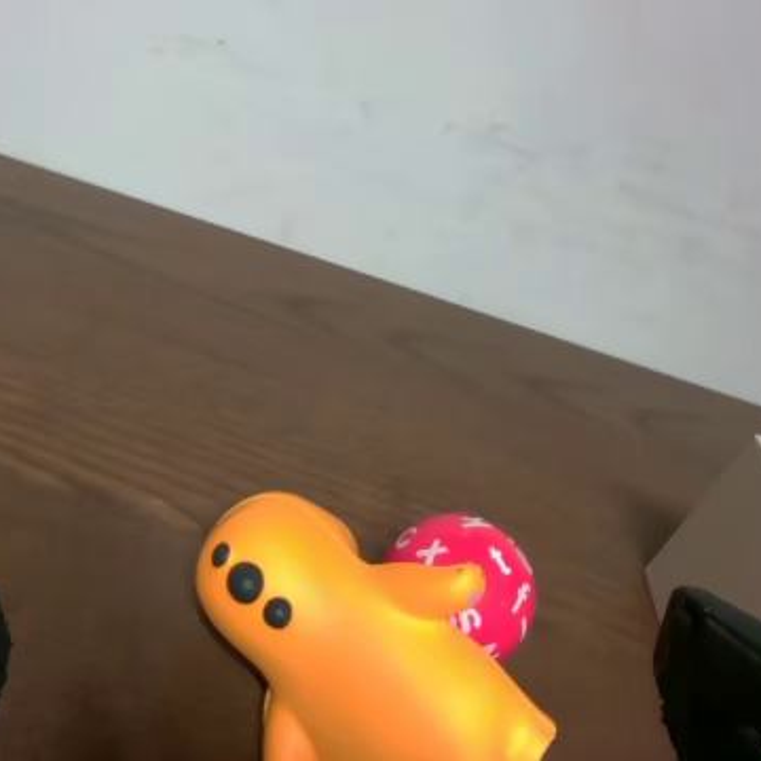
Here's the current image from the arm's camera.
| the yellow duck toy L-R distance from jaws | Right 2.2 centimetres |
| fingertip distance (the red ball) | 19.1 centimetres |
| remaining stroke from the gripper tips to the yellow duck toy | 8.1 centimetres |
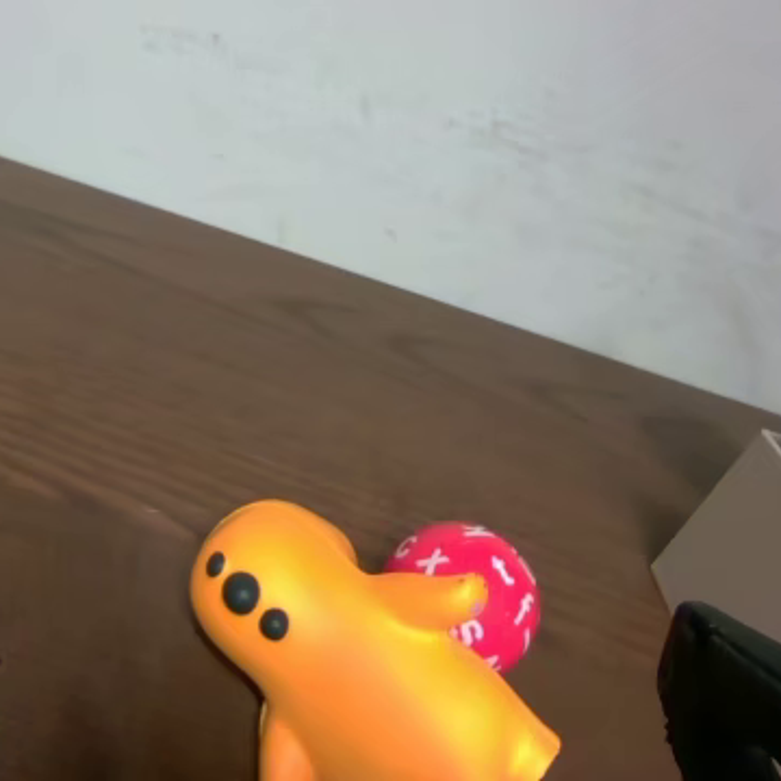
| the red ball L-R distance from jaws | Right 5.4 centimetres |
| fingertip distance (the yellow duck toy) | 13.8 centimetres |
| remaining stroke from the gripper tips to the red ball | 15.0 centimetres |
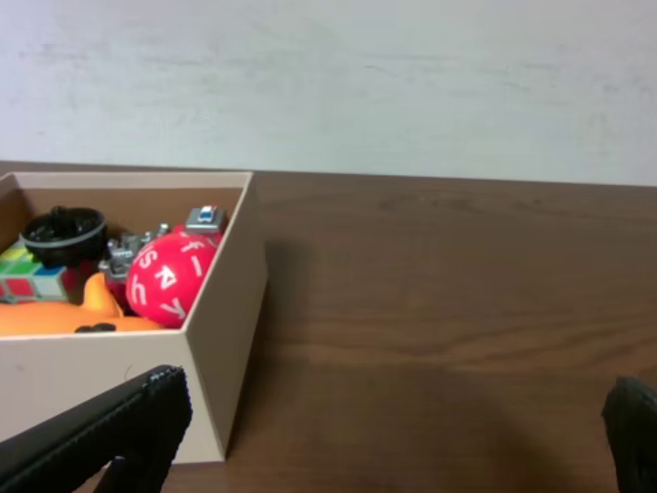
| the red ball L-R distance from jaws | Left 13.7 centimetres |
| fingertip distance (the multicoloured plastic puzzle cube) | 33.5 centimetres |
| remaining stroke from the gripper tips to the red ball | 17.2 centimetres |
